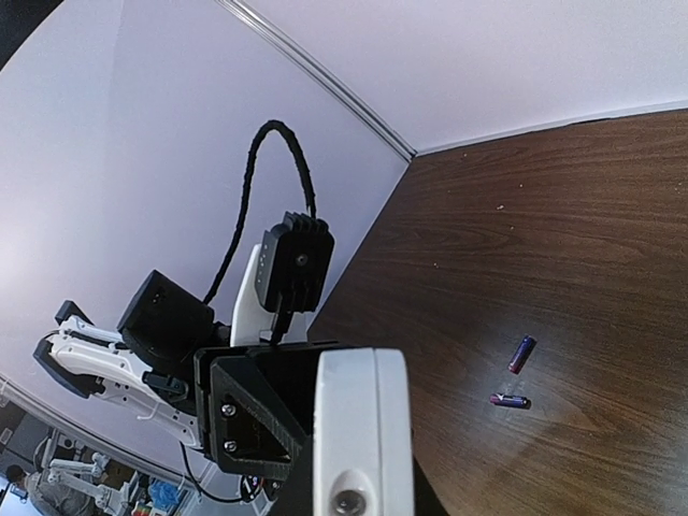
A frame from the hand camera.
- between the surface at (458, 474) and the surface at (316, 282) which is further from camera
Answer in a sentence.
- Between the surface at (458, 474) and the surface at (316, 282), the object deeper in the scene is the surface at (458, 474).
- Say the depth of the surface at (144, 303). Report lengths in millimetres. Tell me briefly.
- The depth of the surface at (144, 303) is 222 millimetres.
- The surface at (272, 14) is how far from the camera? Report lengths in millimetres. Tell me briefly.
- The surface at (272, 14) is at a depth of 708 millimetres.
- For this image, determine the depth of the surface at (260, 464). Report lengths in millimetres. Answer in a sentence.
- Judging by eye, the surface at (260, 464) is 153 millimetres from the camera.
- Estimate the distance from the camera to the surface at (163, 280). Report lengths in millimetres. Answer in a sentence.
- The estimated depth of the surface at (163, 280) from the camera is 239 millimetres.
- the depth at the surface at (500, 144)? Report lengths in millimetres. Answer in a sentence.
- Looking through the camera, the surface at (500, 144) is about 628 millimetres away.
